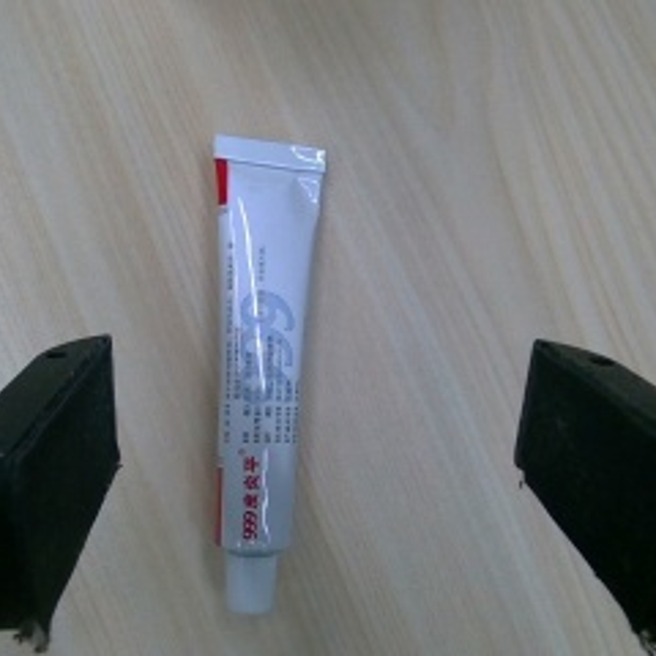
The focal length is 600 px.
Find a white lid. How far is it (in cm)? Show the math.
Position in the image: (250, 567)
Endpoints: (252, 558), (252, 613)
Size in pixels = 613 - 558 = 55 px
Physical size ≈ 1.5 cm
Depth = focal length * physical size / size in pixels = 600 * 1.5 / 55 = 16.4 cm
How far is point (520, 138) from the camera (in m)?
0.20
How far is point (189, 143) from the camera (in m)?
0.18
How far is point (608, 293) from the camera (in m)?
0.20
